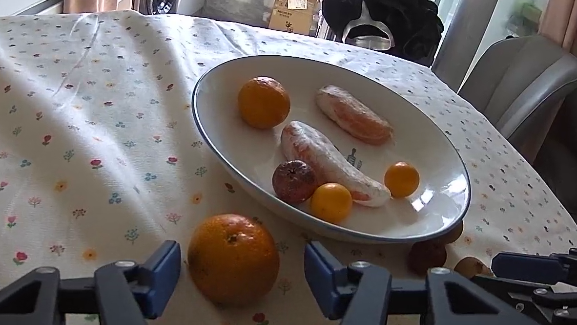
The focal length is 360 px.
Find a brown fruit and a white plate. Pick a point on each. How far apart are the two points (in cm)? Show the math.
Brown fruit: pixel (295, 183), depth: about 21.1 cm
White plate: pixel (249, 152), depth: about 25.2 cm
Difference across the image: about 3.3 cm
Depth difference = 25.2 - 21.1 = 4.1 cm
Distance = sqrt(difference across the image^2 + depth difference^2) = sqrt(3.3^2 + 4.1^2) = 5.3 cm
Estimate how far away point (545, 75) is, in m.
0.799
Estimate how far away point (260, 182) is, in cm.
23.2
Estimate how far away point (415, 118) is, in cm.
29.8
